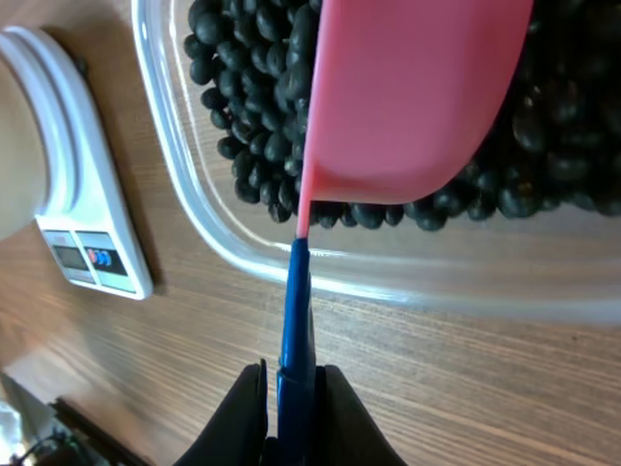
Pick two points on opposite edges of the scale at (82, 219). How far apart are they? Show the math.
True span ≈ 21.5 cm
Opposite edges: (21, 27), (107, 292)
Span in pixels = sqrt((107 - 21)^2 + (292 - 27)^2) = 279 px
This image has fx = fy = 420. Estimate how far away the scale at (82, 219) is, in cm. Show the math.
Depth = focal length * true span / span in pixels = 420 * 21.5 / 279 = 32.4 cm
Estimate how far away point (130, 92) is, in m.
0.279
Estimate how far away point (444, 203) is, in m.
0.119
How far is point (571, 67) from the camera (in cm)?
9.5
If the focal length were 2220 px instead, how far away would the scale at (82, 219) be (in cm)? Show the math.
Depth = focal length * true span / span in pixels = 2220 * 21.5 / 279 = 171.1 cm
